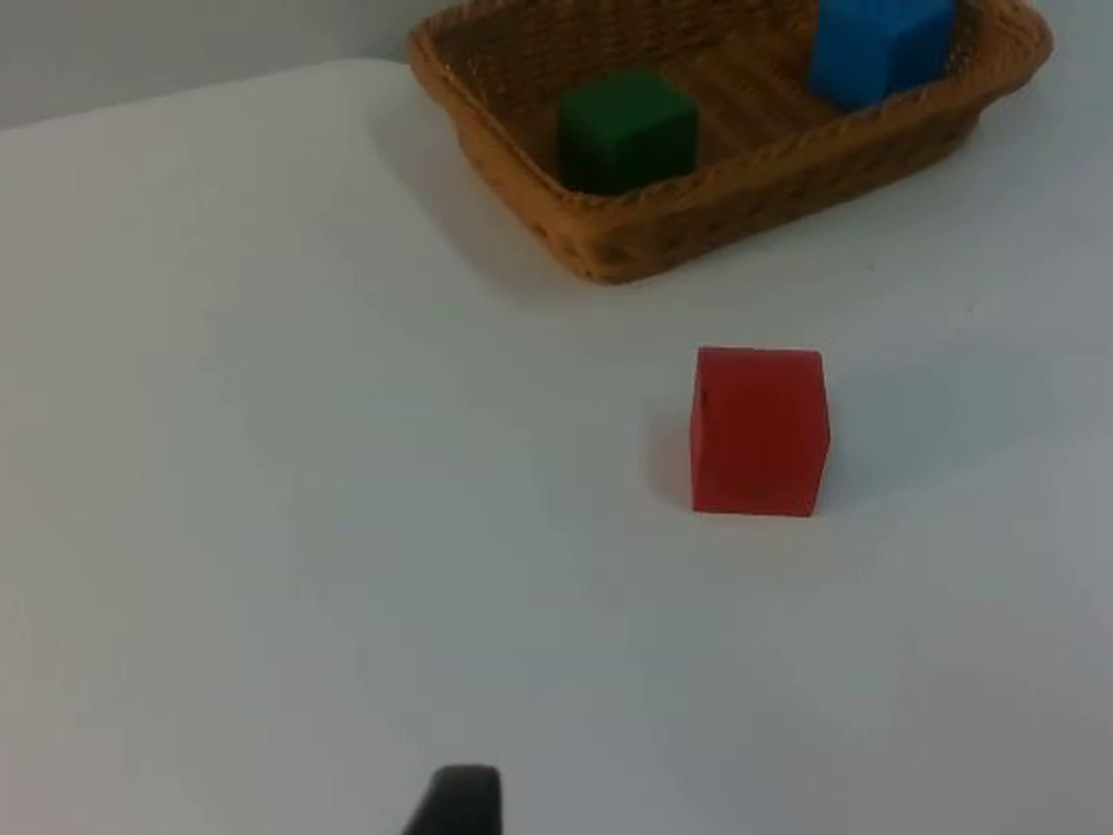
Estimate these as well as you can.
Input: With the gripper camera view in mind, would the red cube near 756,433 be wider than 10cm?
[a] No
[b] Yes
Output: a
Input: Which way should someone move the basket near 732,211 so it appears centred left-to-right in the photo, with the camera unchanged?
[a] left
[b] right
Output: a
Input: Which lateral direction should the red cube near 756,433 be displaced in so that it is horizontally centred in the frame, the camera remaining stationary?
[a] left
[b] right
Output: a
